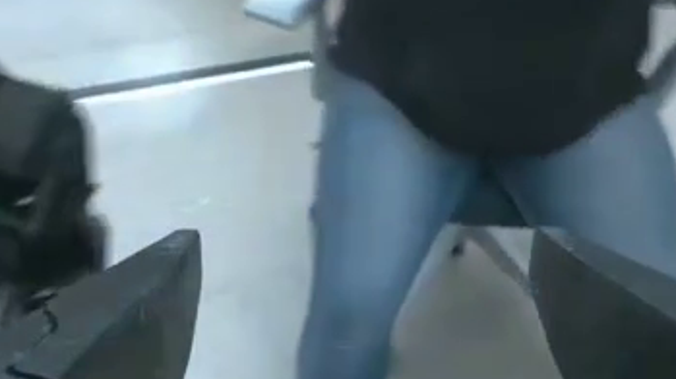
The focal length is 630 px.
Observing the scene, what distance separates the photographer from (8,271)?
42.6cm

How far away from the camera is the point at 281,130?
1.84 m

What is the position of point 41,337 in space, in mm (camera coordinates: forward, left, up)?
(67, 32, -16)

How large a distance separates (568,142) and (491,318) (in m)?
0.74

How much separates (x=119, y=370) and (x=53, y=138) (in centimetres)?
34.5

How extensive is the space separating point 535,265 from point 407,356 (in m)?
1.27

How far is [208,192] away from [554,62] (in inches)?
47.04

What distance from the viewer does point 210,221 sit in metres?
1.64

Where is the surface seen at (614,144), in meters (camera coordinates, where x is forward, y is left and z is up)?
(0.724, -0.313, 0.053)

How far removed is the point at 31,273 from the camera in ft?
1.40

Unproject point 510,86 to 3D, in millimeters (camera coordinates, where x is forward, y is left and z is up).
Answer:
(689, -187, 114)

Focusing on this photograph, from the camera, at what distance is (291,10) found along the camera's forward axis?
89.7 centimetres

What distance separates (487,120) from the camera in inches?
28.27

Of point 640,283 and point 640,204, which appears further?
point 640,204

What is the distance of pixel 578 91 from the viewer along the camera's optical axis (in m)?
0.69

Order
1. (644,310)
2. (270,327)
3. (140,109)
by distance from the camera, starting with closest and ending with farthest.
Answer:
(644,310) < (270,327) < (140,109)

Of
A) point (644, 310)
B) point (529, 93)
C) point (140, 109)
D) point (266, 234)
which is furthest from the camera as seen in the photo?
point (140, 109)

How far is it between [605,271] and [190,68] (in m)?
2.03

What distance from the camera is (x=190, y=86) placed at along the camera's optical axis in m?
1.97

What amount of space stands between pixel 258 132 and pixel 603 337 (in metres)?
1.78

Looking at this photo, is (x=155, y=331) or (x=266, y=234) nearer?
(x=155, y=331)

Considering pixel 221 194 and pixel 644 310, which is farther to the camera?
pixel 221 194

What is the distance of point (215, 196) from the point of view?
1691 mm
